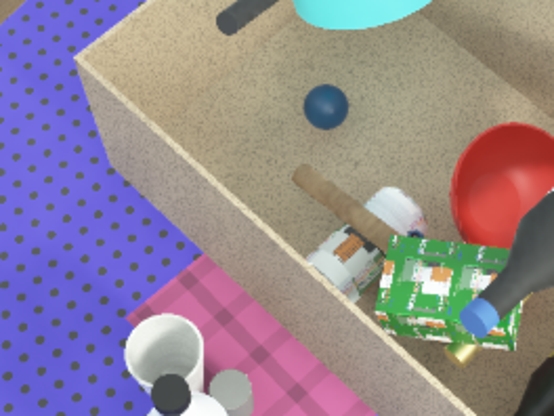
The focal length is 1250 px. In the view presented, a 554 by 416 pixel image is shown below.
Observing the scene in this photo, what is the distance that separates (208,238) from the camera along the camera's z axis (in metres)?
1.311

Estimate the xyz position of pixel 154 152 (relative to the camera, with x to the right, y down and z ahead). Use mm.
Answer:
(-119, -55, 1240)

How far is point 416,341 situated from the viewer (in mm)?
1311

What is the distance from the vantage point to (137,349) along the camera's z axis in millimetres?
1233

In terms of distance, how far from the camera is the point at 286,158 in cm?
141.5

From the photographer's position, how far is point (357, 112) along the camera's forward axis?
1437 mm

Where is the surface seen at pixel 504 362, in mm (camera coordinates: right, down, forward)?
(238, 161, 1296)

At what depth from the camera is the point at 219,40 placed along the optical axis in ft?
4.596

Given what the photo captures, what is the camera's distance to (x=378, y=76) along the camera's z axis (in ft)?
4.781

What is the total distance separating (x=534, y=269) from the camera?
107.8cm

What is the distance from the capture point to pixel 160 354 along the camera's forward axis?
4.197ft
